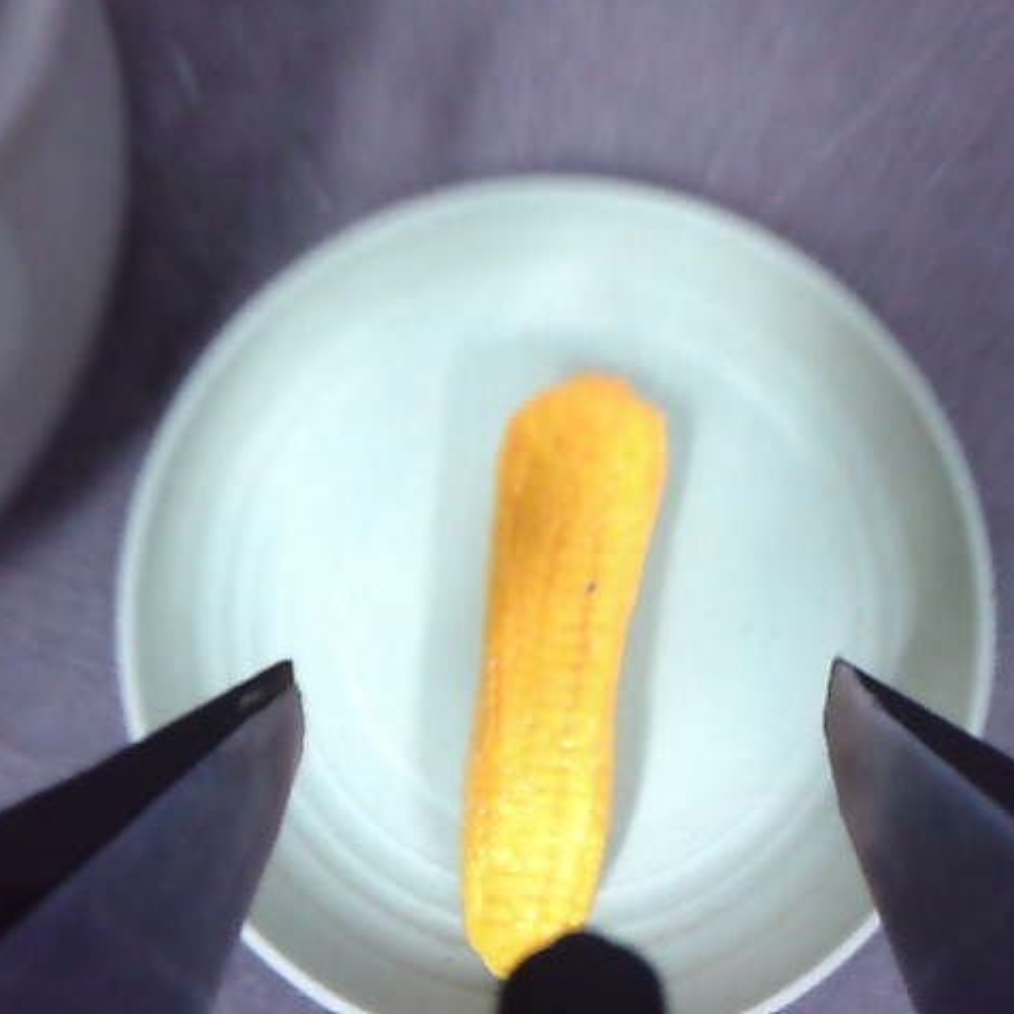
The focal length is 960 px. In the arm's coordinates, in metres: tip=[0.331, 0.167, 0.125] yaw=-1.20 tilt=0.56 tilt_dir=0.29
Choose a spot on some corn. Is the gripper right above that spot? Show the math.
Corn: at (584, 448)
Where the gripper would land: (545, 684)
Gap right in the image ~ 0.008 m
Gap up in the image ~ 0.051 m
Image right, in the arm's axes = (cos(yaw), sin(yaw)) = (cos(-1.20), sin(-1.20)) = (0.362, -0.932)
Image up, in the arm's axes = (-sin(yaw), cos(yaw)) = (0.932, 0.362)
Move = gap right * image right + gap up * image up = 0.008 * (0.362, -0.932) + 0.051 * (0.932, 0.362) = (0.050, 0.011) m
New position = tip + move = (0.331, 0.167) + (0.050, 0.011) = (0.381, 0.178) m
Distance to move = sqrt(0.050**2 + 0.011**2) = 0.051 m
Lined up (within 0.02 m)? 0.051 >= 0.02, so no
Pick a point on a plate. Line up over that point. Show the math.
Plate: at (316, 497)
Where the gripper would land: (545, 684)
Gap right in the image ~ -0.058 m
Gap up in the image ~ 0.045 m
Image right, in the arm's axes = (cos(yaw), sin(yaw)) = (cos(-1.20), sin(-1.20)) = (0.362, -0.932)
Image up, in the arm's axes = (-sin(yaw), cos(yaw)) = (0.932, 0.362)
Move = gap right * image right + gap up * image up = -0.058 * (0.362, -0.932) + 0.045 * (0.932, 0.362) = (0.021, 0.070) m
New position = tip + move = (0.331, 0.167) + (0.021, 0.070) = (0.352, 0.237) m
Distance to move = sqrt(0.021**2 + 0.070**2) = 0.073 m
Lined up before moving (within 0.02 m)? 0.073 >= 0.02, so no
